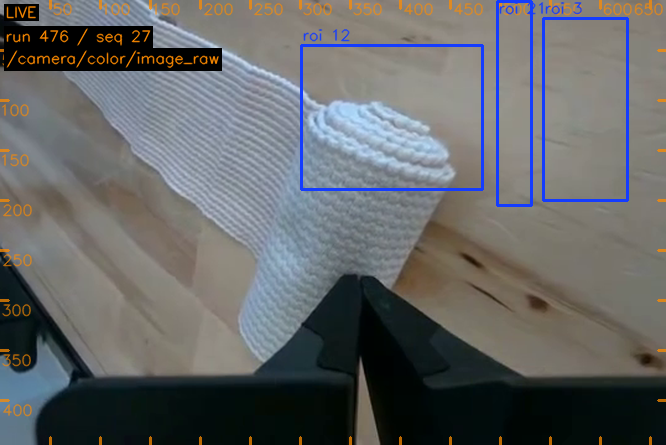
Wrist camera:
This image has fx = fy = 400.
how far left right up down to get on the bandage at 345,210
Left 4 mm, then up 21 mm
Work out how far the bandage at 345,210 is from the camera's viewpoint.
109 mm
